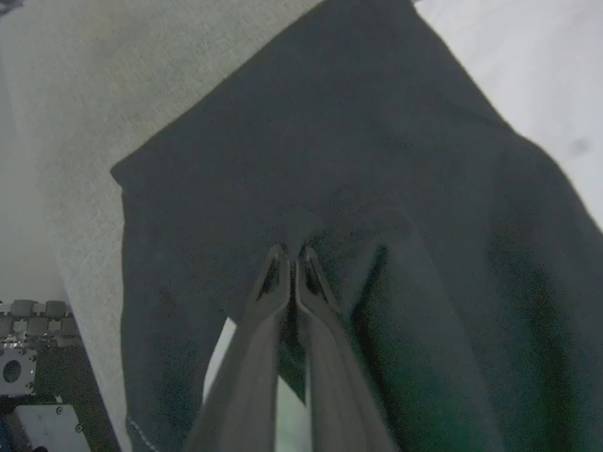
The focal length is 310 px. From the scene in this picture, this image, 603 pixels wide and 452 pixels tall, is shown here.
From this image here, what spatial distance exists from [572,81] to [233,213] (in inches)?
6.09

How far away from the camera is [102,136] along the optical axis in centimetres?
17.1

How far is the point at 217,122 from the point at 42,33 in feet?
0.528

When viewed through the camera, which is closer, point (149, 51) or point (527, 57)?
point (527, 57)

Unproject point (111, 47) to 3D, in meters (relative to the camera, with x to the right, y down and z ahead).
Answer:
(-0.119, -0.112, 0.181)

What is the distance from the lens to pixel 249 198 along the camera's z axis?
0.501 ft

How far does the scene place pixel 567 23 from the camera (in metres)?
0.137

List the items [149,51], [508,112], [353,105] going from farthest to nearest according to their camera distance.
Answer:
[149,51]
[353,105]
[508,112]

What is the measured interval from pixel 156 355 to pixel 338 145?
0.440 ft

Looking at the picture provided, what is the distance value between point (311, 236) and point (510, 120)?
0.094 metres

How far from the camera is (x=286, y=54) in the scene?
0.161 m

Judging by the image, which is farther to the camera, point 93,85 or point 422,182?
point 93,85

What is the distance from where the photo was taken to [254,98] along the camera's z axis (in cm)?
16.2

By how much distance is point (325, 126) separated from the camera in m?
0.153

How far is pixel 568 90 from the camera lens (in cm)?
12.6

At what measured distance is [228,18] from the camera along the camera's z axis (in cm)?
16.9

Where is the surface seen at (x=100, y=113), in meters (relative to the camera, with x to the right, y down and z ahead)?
(-0.119, -0.067, 0.173)

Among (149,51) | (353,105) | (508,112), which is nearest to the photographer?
(508,112)

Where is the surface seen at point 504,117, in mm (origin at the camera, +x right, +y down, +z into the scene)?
(84, -45, 131)

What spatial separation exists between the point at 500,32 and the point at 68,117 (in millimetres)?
236

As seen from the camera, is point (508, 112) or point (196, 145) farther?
point (196, 145)

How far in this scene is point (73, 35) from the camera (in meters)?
0.190

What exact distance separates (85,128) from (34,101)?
50 millimetres
